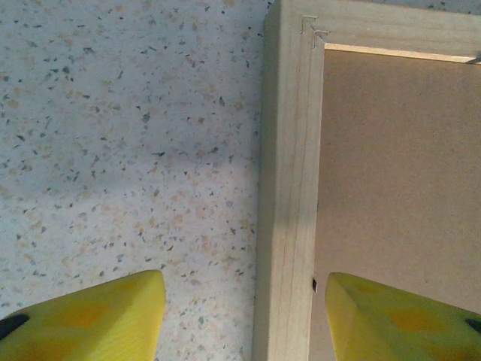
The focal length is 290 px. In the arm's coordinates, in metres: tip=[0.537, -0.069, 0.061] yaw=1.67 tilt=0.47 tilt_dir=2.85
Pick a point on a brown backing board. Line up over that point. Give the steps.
Brown backing board: pixel (398, 173)
Spot straight below the gripper: (227, 249)
Error right in the image ≈ 0.077 m
Error up in the image ≈ 0.036 m
Image right, in the arm's axes = (cos(yaw), sin(yaw)) = (cos(1.67), sin(1.67)) = (-0.099, 0.995)
Image up, in the arm's axes = (-sin(yaw), cos(yaw)) = (-0.995, -0.099)
Move = error right * image right + error up * image up = 0.077 * (-0.099, 0.995) + 0.036 * (-0.995, -0.099) = (-0.043, 0.073) m
Target = tip + move = (0.537, -0.069) + (-0.043, 0.073) = (0.494, 0.004) m
Distance to move = sqrt((-0.043)^2 + 0.073^2) = 0.085 m
Lined up already (within 0.02 m)? 0.085 >= 0.02, so no
